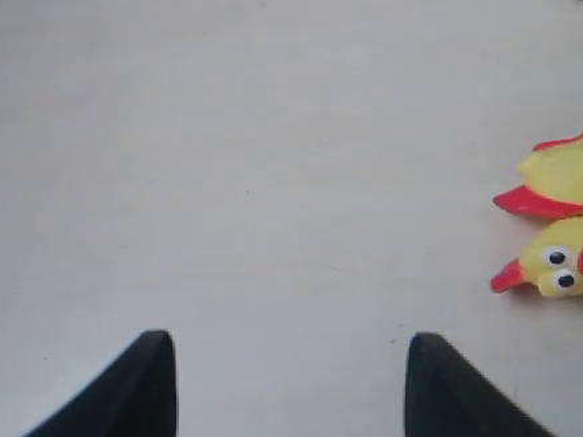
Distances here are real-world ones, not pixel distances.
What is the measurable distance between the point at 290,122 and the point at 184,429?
0.20 meters

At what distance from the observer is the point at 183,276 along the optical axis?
383mm

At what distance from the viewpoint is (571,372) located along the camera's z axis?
12.78 inches

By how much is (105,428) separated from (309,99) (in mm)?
358

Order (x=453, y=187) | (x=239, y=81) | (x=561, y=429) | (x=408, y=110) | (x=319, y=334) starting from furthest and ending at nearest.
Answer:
1. (x=239, y=81)
2. (x=408, y=110)
3. (x=453, y=187)
4. (x=319, y=334)
5. (x=561, y=429)

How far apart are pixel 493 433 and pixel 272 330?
280 millimetres

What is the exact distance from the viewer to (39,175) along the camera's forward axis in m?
0.43

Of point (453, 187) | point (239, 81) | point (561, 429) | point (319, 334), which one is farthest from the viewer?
point (239, 81)

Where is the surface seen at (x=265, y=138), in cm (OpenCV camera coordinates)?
(-1.7, -5.1, 41.6)

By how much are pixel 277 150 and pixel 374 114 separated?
0.07 metres

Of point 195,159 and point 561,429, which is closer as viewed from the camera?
point 561,429

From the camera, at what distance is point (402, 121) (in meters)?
0.41

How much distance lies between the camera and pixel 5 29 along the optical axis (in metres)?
0.50

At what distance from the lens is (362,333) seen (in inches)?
13.79

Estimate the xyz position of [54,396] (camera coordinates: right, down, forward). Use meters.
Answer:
(-0.130, 0.098, 0.362)

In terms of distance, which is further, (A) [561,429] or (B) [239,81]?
(B) [239,81]

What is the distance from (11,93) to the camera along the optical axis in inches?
18.51

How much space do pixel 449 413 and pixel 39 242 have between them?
0.36 meters

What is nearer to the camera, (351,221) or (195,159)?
(351,221)

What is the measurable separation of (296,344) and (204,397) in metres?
0.06

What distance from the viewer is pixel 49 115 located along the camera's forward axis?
455mm

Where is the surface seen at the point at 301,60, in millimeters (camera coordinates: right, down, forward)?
(7, -108, 440)

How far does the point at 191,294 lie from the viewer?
376 millimetres
